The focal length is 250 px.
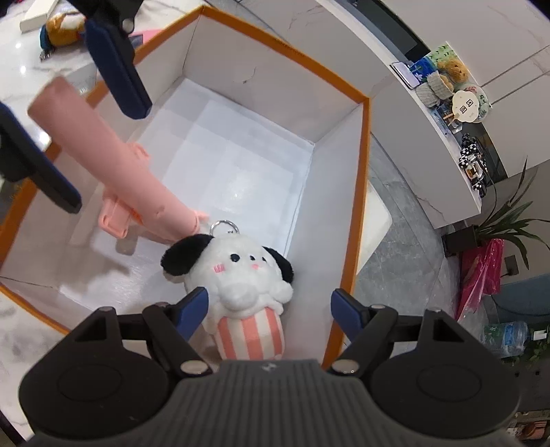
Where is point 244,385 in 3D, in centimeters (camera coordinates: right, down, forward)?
(-0.6, 3.4, 4.9)

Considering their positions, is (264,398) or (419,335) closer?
(264,398)

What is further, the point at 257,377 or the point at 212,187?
the point at 212,187

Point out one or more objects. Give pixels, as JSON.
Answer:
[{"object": "box", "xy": [361, 193]}]

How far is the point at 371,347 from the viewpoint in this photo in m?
0.07

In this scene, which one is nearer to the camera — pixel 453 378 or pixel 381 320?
pixel 453 378

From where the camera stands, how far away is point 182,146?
9.74 inches

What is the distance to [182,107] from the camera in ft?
0.85

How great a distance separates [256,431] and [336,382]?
0.02m

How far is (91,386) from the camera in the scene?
4.0 cm

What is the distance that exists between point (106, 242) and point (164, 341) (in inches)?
6.71

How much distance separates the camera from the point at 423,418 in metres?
0.03

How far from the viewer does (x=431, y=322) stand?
0.07m

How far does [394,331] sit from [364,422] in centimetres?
5.3

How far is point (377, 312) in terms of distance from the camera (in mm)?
91

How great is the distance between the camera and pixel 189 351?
0.06 m

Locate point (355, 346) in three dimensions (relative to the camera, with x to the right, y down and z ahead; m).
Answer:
(0.024, 0.033, 0.067)

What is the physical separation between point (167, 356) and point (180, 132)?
251 mm
